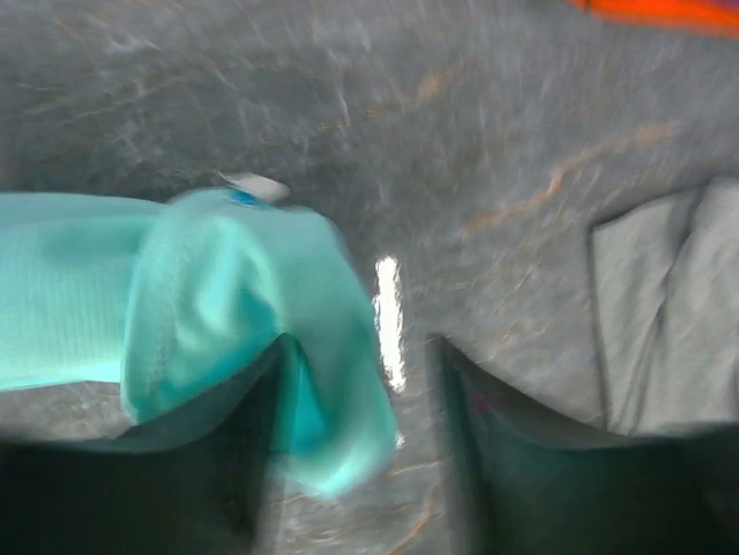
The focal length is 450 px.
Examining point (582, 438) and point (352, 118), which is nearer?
point (582, 438)

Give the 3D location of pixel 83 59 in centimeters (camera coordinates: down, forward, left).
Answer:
(-14.5, 29.6, 18.8)

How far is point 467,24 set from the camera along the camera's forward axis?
1.010ft

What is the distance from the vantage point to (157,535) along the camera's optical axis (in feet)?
0.183

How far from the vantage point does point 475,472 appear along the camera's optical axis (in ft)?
0.273

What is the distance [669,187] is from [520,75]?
0.458 feet

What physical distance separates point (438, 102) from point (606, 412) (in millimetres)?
270

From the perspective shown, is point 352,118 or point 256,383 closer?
point 256,383

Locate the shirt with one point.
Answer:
[116,301]

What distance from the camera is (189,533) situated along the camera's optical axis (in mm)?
63

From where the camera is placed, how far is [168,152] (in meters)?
0.307

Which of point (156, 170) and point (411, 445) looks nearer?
point (156, 170)

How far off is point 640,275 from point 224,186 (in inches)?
12.00

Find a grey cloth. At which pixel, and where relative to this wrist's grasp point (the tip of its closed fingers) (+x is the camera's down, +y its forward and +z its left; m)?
(658, 301), offset (-0.004, 0.176, -0.214)

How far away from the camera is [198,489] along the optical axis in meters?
0.061

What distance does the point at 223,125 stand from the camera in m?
0.307

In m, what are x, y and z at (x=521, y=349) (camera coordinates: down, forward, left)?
(0.054, 0.342, -0.117)

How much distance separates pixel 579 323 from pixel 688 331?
0.247 feet

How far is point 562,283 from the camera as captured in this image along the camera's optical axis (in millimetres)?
337
